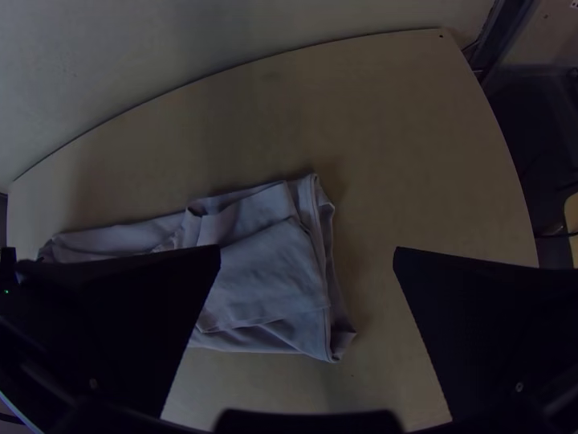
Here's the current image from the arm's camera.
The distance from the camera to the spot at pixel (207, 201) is 0.346 meters.
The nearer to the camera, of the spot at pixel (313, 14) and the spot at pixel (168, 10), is the spot at pixel (168, 10).
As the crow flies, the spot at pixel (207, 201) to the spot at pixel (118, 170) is 0.204 meters.
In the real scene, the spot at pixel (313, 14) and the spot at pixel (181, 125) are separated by 0.261 meters, point to point.
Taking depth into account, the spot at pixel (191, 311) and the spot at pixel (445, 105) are 0.385 meters apart.
